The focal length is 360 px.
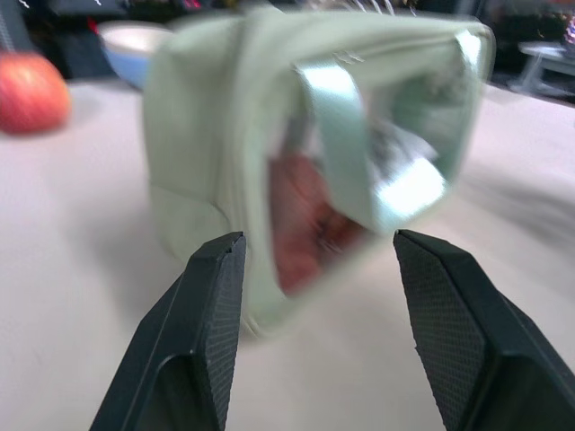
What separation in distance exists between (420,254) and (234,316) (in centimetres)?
4.7

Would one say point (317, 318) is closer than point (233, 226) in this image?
No

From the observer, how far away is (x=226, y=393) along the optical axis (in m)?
0.072

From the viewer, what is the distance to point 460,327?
6.5 centimetres

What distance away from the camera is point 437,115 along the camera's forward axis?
21.4 centimetres

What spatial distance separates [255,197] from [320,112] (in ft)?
0.139

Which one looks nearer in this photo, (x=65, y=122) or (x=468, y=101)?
(x=468, y=101)

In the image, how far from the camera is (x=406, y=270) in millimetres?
98

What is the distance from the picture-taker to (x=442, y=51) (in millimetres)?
181

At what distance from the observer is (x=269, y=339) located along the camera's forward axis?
198 millimetres

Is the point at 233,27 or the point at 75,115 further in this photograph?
the point at 75,115

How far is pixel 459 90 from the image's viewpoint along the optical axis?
0.682ft

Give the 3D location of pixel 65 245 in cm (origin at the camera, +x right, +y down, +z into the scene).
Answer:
(-16.6, 2.1, 25.7)

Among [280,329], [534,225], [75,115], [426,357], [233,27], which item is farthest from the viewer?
[75,115]

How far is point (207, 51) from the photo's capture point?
0.470ft

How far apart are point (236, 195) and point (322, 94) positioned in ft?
0.168

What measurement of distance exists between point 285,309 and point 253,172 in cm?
8.8

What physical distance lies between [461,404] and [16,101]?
0.453m

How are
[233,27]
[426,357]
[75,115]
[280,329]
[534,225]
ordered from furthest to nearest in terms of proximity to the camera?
[75,115]
[534,225]
[280,329]
[233,27]
[426,357]

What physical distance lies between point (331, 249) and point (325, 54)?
0.104 metres

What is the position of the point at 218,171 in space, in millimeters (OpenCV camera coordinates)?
(-29, -19, 145)

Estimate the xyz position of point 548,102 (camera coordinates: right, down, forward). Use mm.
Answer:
(499, -223, 673)

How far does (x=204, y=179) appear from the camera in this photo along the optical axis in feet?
0.510
